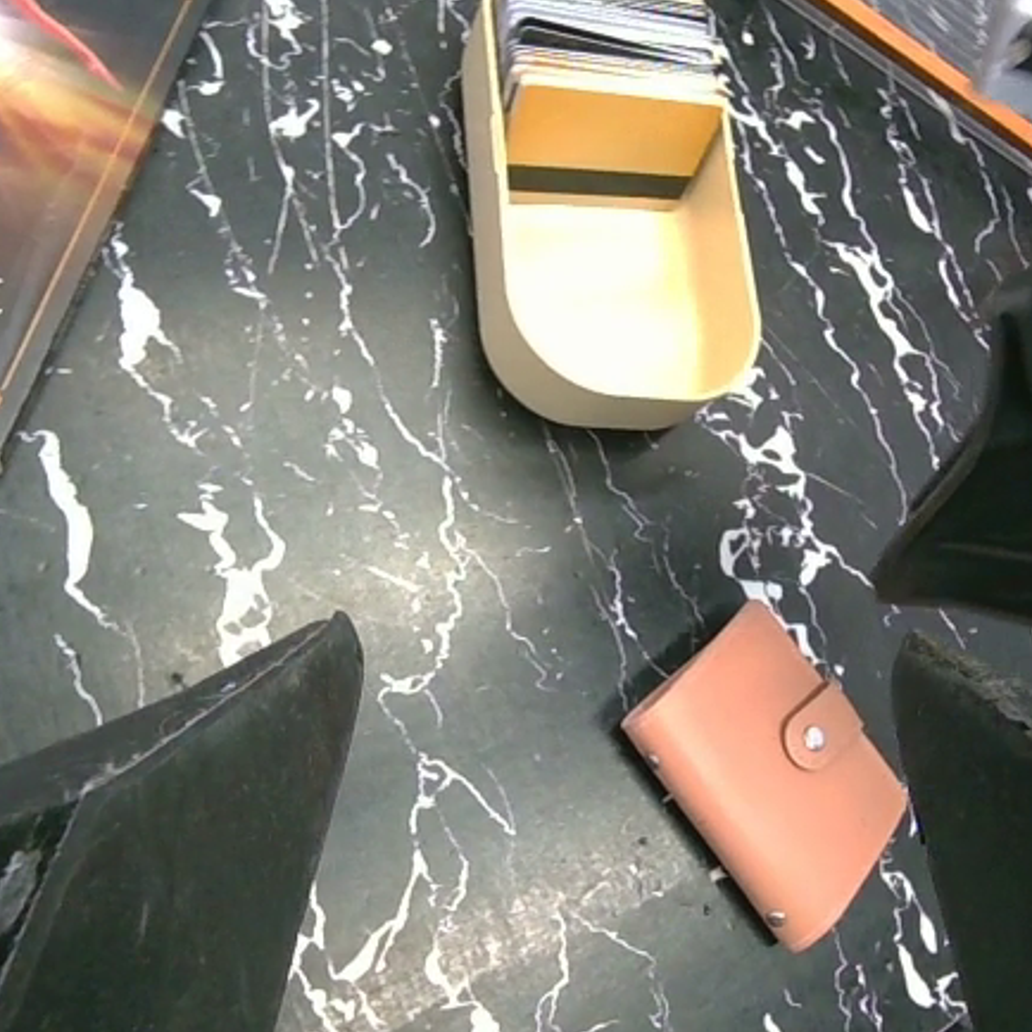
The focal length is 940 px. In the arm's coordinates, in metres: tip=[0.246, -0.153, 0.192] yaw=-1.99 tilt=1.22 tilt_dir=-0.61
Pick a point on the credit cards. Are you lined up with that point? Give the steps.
Credit cards: at (609, 55)
Where the gripper would land if it went straight down: (383, 729)
Offset right in the picture: about 0.050 m
Offset up in the picture: about 0.240 m
Picture right, in the arm's axes = (cos(yaw), sin(yaw)) = (cos(-1.99), sin(-1.99)) = (-0.407, -0.913)
Picture up, in the arm's axes = (-sin(yaw), cos(yaw)) = (0.913, -0.407)
Move = offset right * picture right + offset up * picture up = 0.050 * (-0.407, -0.913) + 0.240 * (0.913, -0.407) = (0.199, -0.143) m
Target = tip + move = (0.246, -0.153) + (0.199, -0.143) = (0.445, -0.296) m
Distance to move = sqrt(0.199^2 + (-0.143)^2) = 0.245 m
Lined up (within 0.02 m)? 0.245 >= 0.02, so no
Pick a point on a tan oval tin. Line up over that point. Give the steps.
Tan oval tin: at (609, 281)
Where the gripper would land if it went straight down: (383, 729)
Offset right in the picture: about 0.075 m
Offset up in the picture: about 0.181 m
Picture right, in the arm's axes = (cos(yaw), sin(yaw)) = (cos(-1.99), sin(-1.99)) = (-0.407, -0.913)
Picture up, in the arm's axes = (-sin(yaw), cos(yaw)) = (0.913, -0.407)
Move = offset right * picture right + offset up * picture up = 0.075 * (-0.407, -0.913) + 0.181 * (0.913, -0.407) = (0.135, -0.142) m
Target = tip + move = (0.246, -0.153) + (0.135, -0.142) = (0.381, -0.295) m
Distance to move = sqrt(0.135^2 + (-0.142)^2) = 0.196 m
Lined up before the move (within 0.02 m)? 0.196 >= 0.02, so no
